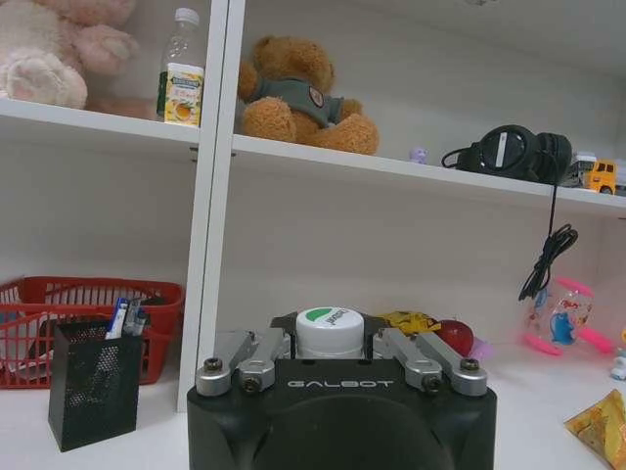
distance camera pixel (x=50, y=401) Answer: 41.2cm from the camera.
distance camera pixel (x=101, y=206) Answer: 63.1cm from the camera.
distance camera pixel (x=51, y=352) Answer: 47.4cm from the camera.
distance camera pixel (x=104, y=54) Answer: 49.6cm from the camera.
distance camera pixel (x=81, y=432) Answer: 38.2cm from the camera.
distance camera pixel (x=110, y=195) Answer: 63.3cm from the camera.
